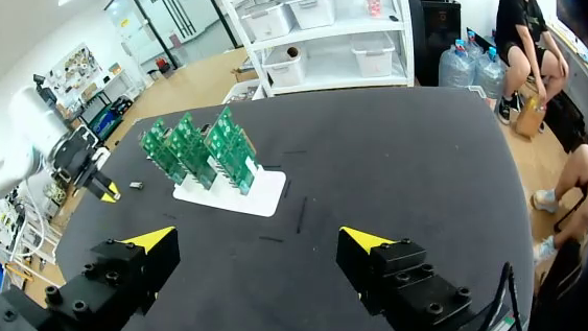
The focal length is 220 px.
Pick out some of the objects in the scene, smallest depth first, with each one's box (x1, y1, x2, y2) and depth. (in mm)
green circuit board: [205, 107, 258, 195]; 286 mm
green circuit board: [167, 113, 217, 189]; 314 mm
green circuit board: [140, 119, 187, 185]; 338 mm
white plastic stand: [173, 167, 286, 217]; 347 mm
white metal shelf: [251, 17, 404, 51]; 1088 mm
white storage bin: [352, 32, 395, 77]; 1211 mm
white metal shelf: [272, 53, 407, 94]; 1520 mm
white storage bin: [262, 46, 307, 87]; 1549 mm

